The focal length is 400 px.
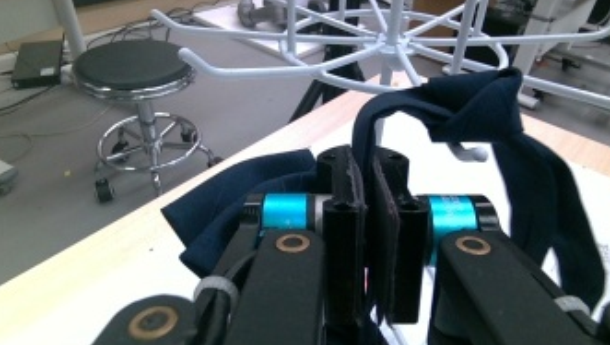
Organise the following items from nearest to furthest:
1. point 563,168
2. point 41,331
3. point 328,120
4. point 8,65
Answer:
point 563,168, point 41,331, point 328,120, point 8,65

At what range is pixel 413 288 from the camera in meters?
0.083

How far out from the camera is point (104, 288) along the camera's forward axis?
30.9 cm

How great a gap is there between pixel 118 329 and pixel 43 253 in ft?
4.239

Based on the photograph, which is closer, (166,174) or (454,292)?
(454,292)

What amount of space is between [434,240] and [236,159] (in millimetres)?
408

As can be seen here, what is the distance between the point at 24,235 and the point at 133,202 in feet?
0.971

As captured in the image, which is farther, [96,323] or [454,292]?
[96,323]

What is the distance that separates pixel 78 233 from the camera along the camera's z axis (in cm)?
118.7

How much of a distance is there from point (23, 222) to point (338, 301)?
141.0 centimetres

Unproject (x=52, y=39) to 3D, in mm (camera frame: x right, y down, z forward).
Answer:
(-1305, -687, 2092)

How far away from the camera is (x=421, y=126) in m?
0.501

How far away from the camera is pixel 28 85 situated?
180.5 cm

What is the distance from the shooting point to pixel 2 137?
1.524 m

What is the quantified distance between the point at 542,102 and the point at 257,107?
1467mm

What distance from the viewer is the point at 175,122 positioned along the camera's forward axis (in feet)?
4.749

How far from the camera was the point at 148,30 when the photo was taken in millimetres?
2370

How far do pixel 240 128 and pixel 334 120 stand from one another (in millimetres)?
1171

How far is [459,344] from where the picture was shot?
0.072 metres

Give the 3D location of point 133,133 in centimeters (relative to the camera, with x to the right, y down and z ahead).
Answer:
(-57.8, -13.1, 137.1)

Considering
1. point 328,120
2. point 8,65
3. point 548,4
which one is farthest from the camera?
point 8,65

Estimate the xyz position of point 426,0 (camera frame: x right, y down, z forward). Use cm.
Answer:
(63.3, -89.2, 203.1)

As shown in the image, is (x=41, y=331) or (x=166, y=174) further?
(x=166, y=174)
